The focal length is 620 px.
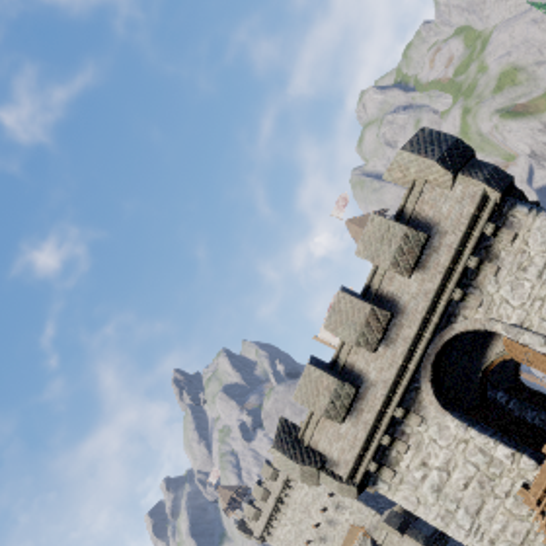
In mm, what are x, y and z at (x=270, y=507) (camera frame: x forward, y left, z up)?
(62517, -10, -25027)

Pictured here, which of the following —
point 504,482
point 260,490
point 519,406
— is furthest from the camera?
point 260,490

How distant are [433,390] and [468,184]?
6131 millimetres

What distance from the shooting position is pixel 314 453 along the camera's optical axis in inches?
792

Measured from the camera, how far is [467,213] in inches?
732

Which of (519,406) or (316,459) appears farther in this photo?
(519,406)

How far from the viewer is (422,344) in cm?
1892

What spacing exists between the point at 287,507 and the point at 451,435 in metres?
47.9

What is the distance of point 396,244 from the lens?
19.0 meters

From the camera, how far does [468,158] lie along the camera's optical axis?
1901 centimetres

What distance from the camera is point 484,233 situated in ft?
60.4

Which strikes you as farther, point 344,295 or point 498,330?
point 344,295

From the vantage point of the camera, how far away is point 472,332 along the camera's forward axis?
1969 cm

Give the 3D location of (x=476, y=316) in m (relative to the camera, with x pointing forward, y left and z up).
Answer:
(18.63, -6.10, -1.45)

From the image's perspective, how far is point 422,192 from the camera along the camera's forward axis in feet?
63.2

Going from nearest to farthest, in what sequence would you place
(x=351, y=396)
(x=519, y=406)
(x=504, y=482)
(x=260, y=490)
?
1. (x=504, y=482)
2. (x=351, y=396)
3. (x=519, y=406)
4. (x=260, y=490)

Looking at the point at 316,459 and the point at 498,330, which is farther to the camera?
the point at 316,459

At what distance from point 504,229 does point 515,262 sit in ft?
3.28

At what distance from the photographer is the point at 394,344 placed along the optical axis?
758 inches

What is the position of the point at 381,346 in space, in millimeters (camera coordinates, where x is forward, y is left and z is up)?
(19457, -3466, -2427)

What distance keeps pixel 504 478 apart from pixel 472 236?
713 centimetres

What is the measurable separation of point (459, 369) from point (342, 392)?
3.81 m

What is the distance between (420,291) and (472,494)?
6.34 metres
